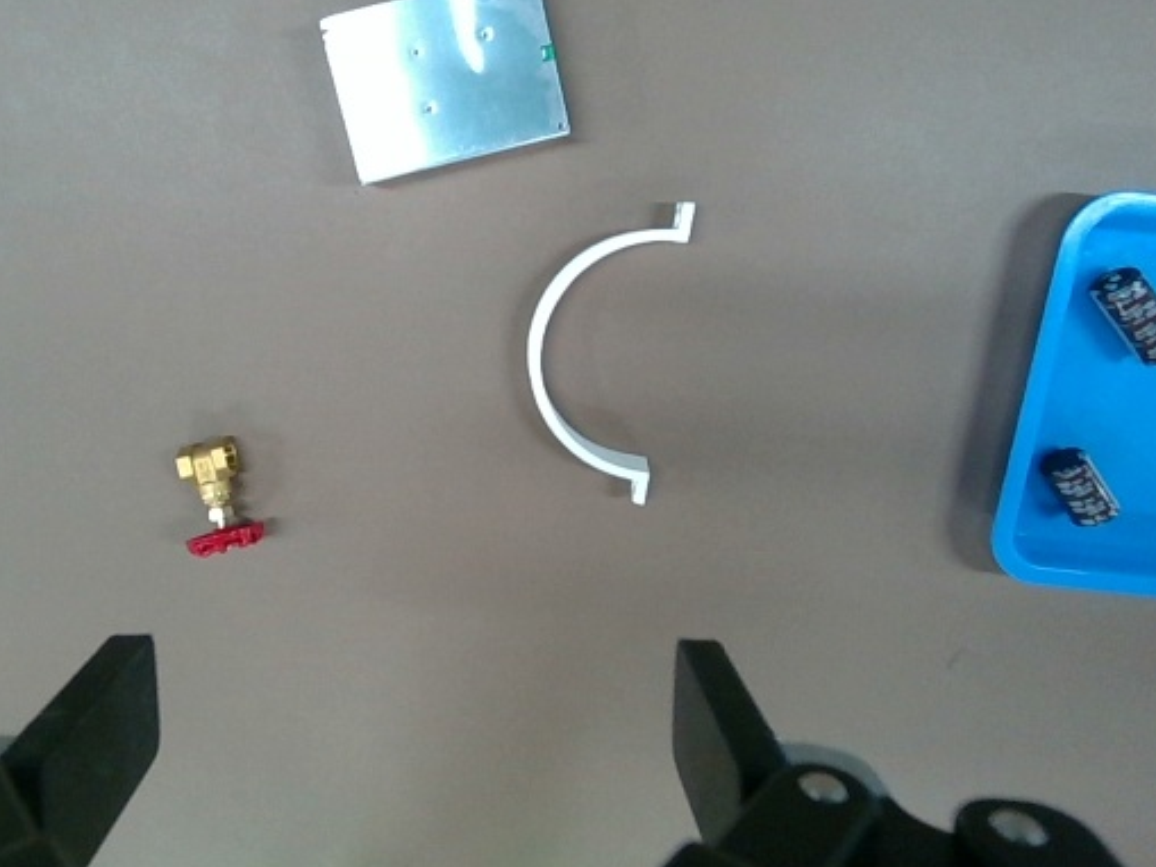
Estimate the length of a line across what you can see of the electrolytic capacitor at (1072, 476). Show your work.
Actual span ~ 5.4 cm
Opposite edges: (1056, 450), (1102, 523)
Apparent span = sqrt((1102 - 1056)**2 + (523 - 450)**2) = 86 px
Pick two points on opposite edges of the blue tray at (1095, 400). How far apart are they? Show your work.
Actual span ~ 25.9 cm
Opposite edges: (1091, 203), (1091, 588)
Apparent span = 588 - 203 = 385 px
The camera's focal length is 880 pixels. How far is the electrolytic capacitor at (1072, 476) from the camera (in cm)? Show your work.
Distance = focal length * actual span / apparent span = 880 * 5.4 / 86 = 55.3 cm
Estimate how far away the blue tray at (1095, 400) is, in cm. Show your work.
Distance = focal length * actual span / apparent span = 880 * 25.9 / 385 = 59.2 cm
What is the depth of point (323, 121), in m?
0.563
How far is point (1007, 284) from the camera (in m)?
0.581
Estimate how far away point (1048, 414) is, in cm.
59.5
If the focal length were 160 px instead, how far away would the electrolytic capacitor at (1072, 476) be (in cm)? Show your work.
Distance = focal length * actual span / apparent span = 160 * 5.4 / 86 = 10.0 cm
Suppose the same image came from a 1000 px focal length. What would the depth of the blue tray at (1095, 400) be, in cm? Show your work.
Distance = focal length * actual span / apparent span = 1000 * 25.9 / 385 = 67.3 cm
